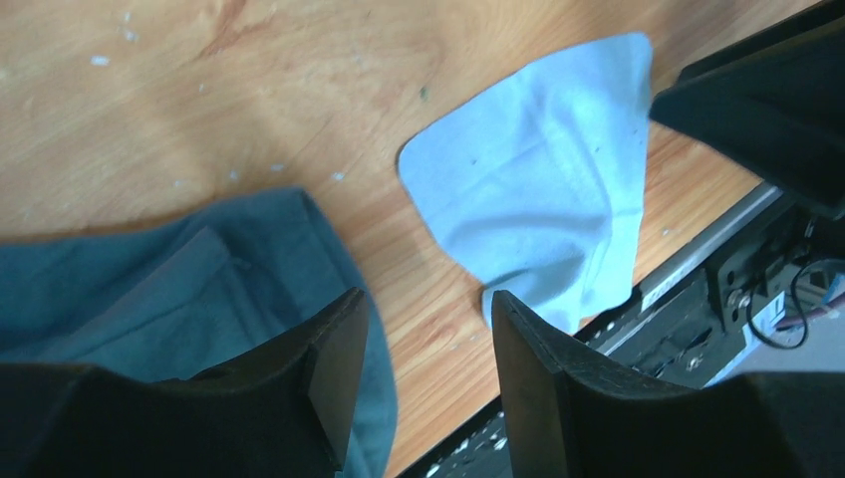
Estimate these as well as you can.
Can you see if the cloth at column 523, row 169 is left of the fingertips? no
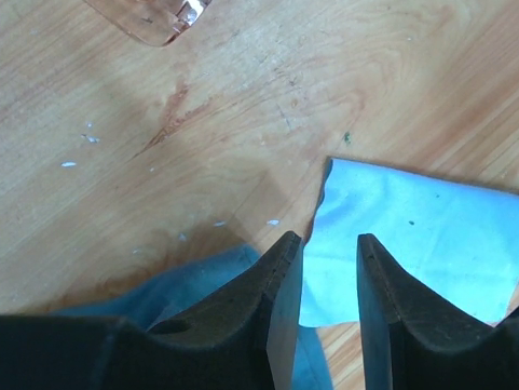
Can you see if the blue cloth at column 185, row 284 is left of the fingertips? yes
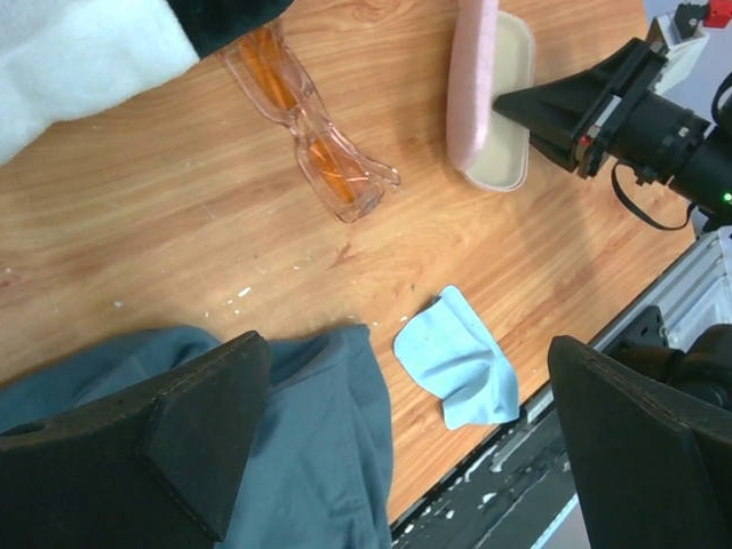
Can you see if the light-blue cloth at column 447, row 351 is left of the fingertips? no
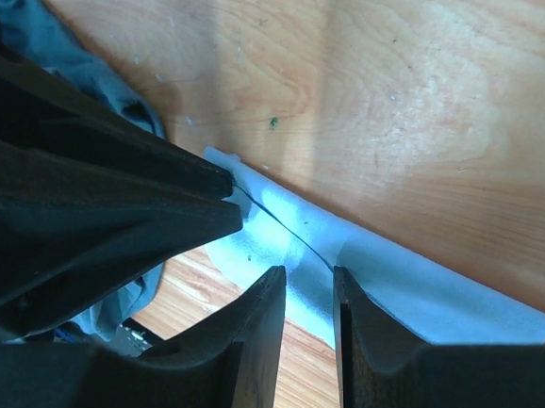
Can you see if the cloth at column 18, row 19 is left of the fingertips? yes
